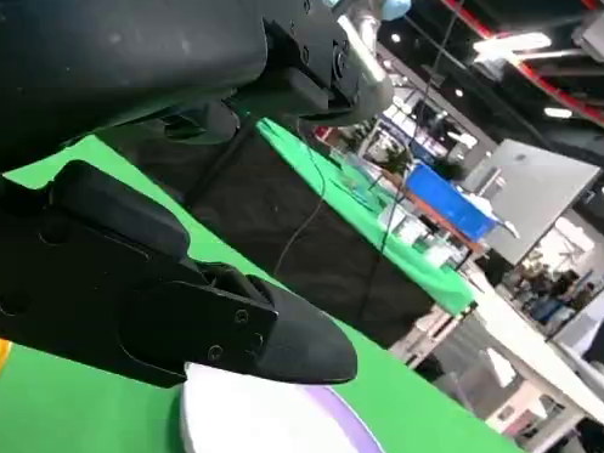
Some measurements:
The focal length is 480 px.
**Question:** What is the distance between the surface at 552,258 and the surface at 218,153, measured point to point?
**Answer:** about 5.39 metres

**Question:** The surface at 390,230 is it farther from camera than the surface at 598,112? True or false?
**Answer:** false

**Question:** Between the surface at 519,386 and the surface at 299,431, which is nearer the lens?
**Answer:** the surface at 299,431

